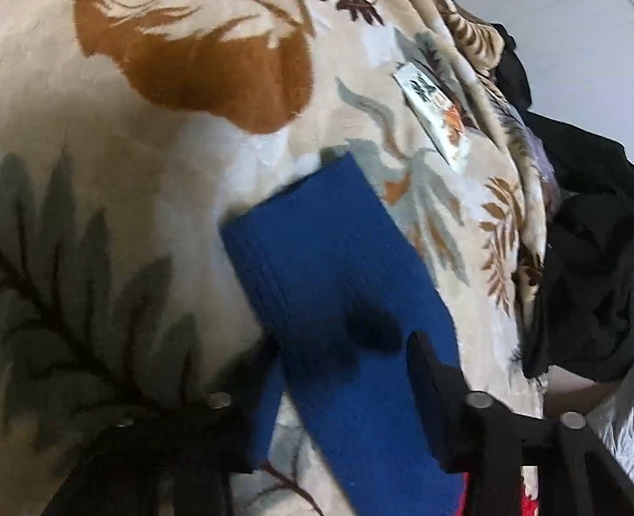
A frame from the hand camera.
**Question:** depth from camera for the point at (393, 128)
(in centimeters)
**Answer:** 19.6 centimeters

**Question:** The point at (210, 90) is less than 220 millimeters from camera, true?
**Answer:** yes

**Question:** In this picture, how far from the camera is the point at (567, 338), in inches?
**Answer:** 13.7 inches

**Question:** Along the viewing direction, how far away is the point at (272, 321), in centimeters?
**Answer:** 10.8 centimeters

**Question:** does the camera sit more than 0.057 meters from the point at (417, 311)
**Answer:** yes

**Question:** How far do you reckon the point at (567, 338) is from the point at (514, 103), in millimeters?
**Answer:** 398 millimeters

